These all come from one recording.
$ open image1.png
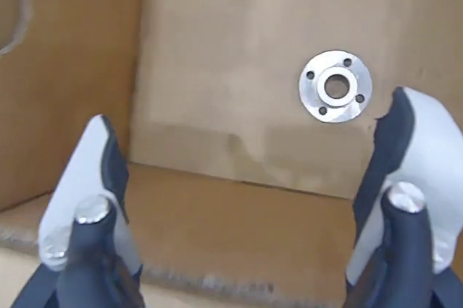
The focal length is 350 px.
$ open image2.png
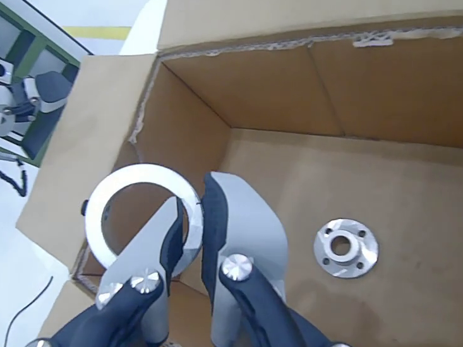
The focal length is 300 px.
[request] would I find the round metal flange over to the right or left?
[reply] right
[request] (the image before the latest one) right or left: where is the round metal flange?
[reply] right
